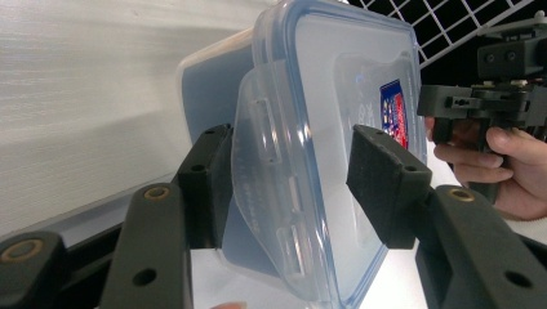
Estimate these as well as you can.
Q: Find the real distance, not the image one, between the surface at (465, 211) and the surface at (154, 210). (Unit: inches) Leave out the unit.
A: 2.8
Q: Estimate the camera's range to the surface at (170, 209). (Unit: inches) Leave out the unit.
A: 2.6
Q: Can you measure the surface at (379, 159) to the surface at (208, 92)? (Unit: inches) Leave out the unit.
A: 3.0
Q: Is it the case that the surface at (379, 159) is closer to the camera than the surface at (208, 92)?
A: yes
Q: Distance of the surface at (294, 81) relative to the surface at (490, 215)? (Unit: inches) Leave out the unit.
A: 2.5
Q: Can you tell how far the surface at (465, 211) is from the camera? (Unit: inches) Leave out the unit.
A: 2.5
Q: Verify: the surface at (294, 81) has smaller depth from the camera than the surface at (154, 210).
A: no
Q: distance camera the surface at (490, 215)
(Unit: inches) Leave out the unit.
A: 2.4
